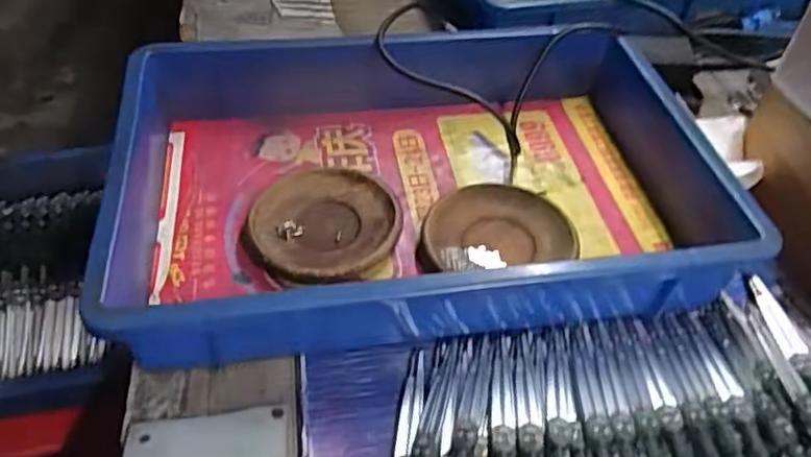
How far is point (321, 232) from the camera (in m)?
0.502
